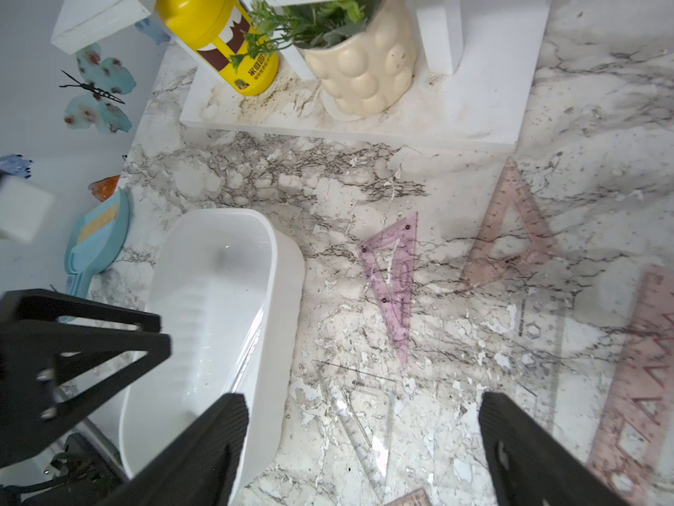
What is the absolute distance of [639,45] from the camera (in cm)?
20.5

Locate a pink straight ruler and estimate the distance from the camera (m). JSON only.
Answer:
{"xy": [648, 372], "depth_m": 0.170}

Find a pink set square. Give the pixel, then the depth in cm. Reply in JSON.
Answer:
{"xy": [509, 236], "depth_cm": 22.3}

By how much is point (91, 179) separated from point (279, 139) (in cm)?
42.5

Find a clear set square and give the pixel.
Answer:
(360,407)

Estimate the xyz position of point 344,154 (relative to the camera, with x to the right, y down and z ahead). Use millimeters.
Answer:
(10, -102, 314)

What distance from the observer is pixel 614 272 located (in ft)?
0.615

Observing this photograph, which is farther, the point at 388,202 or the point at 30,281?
the point at 30,281

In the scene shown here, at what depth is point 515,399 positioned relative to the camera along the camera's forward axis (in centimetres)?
20.0

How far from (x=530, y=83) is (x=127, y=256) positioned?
56.1 cm

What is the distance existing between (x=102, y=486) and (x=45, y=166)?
465 mm

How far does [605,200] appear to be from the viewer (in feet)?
0.648

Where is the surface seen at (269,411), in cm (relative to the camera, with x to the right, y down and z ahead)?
(-5.7, 12.8, 24.9)

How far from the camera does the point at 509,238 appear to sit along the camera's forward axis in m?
0.223

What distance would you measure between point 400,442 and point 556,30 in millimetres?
358

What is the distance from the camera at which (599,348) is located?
0.604 feet

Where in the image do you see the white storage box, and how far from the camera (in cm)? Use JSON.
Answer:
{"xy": [219, 280], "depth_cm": 35.2}

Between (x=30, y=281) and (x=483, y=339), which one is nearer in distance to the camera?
(x=483, y=339)

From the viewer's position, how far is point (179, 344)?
32.9 cm

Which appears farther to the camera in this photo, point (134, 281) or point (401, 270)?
point (134, 281)

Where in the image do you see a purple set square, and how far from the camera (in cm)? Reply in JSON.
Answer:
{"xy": [394, 280], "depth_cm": 26.0}

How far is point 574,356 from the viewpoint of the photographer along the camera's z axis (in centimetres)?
18.9

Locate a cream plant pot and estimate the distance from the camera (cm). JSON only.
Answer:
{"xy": [360, 74], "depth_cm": 23.8}
